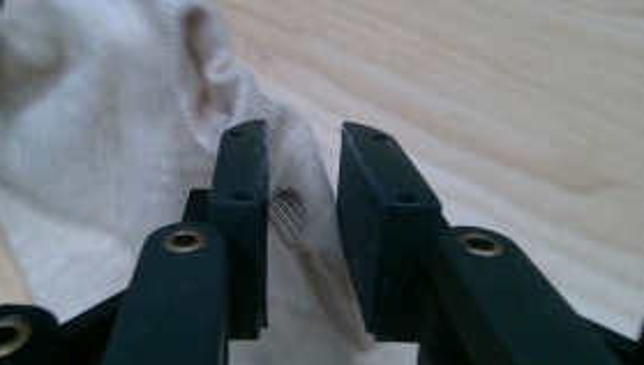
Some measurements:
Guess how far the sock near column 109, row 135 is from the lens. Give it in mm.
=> 164mm
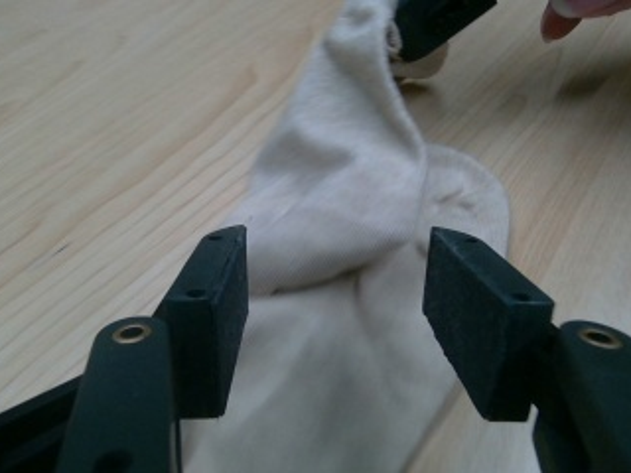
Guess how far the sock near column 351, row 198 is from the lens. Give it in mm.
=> 141mm
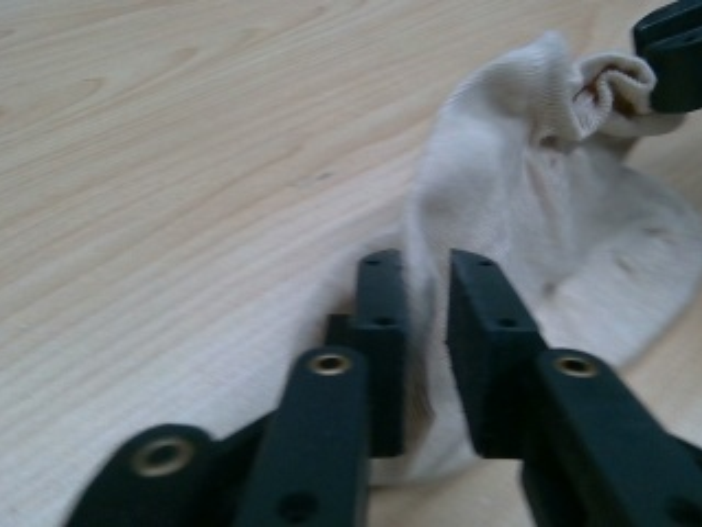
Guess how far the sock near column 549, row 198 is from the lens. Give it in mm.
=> 175mm
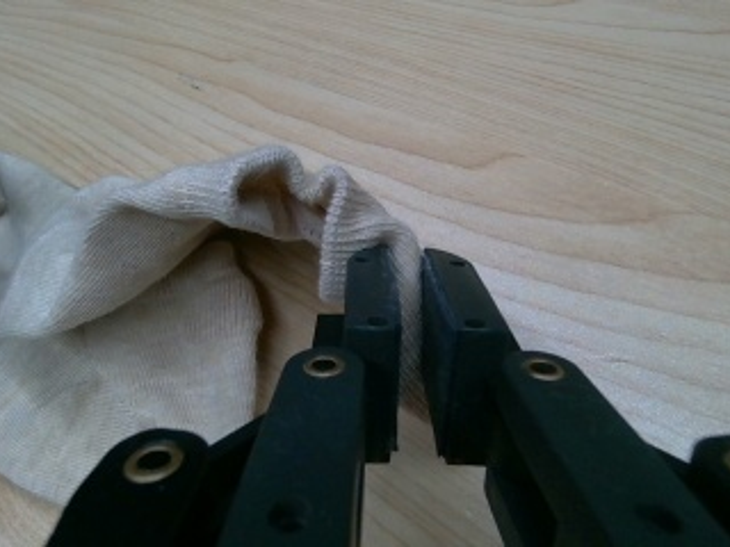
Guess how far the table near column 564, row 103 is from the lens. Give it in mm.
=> 179mm
